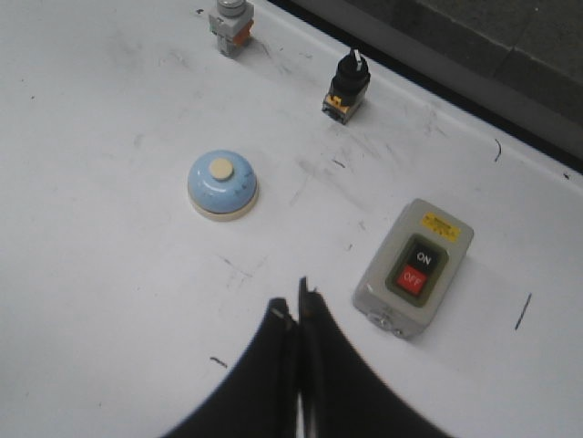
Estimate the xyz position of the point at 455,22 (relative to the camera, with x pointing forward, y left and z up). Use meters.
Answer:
(0.387, -0.142, 0.159)

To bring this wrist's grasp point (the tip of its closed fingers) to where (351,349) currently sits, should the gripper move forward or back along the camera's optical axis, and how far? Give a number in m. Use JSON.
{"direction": "back", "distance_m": 0.031}

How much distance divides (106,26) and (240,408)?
49.4cm

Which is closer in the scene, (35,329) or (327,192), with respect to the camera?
(35,329)

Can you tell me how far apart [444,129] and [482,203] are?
0.086 metres

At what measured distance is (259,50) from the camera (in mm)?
476

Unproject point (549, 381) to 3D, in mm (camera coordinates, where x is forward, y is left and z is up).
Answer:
(364, -210, -139)

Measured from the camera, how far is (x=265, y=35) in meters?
0.485

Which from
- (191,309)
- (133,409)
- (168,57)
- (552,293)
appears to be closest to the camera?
(133,409)

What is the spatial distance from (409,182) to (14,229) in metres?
0.349

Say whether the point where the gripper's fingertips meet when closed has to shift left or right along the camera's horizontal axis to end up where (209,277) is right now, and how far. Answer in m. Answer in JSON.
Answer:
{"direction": "left", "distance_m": 0.069}

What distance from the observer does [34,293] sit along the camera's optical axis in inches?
13.98

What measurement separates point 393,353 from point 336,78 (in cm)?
24.2

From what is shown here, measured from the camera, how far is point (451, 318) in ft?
1.238

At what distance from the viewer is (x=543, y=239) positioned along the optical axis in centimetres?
41.6

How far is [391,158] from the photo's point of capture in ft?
1.435

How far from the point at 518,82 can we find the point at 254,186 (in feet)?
0.824

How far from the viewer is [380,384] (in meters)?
0.075

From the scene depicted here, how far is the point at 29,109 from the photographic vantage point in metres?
0.422

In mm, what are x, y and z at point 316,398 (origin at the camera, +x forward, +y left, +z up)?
(71, -4, -30)

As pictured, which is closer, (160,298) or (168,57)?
(160,298)

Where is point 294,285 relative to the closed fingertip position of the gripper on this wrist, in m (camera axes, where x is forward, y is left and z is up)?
(0.261, -0.002, -0.033)

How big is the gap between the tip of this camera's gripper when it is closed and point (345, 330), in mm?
261

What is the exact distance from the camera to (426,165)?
43.7 cm

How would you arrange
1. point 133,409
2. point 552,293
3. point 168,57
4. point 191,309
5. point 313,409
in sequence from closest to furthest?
point 313,409 → point 133,409 → point 191,309 → point 552,293 → point 168,57

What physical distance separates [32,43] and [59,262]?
23.6 cm

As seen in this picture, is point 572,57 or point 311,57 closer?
point 572,57
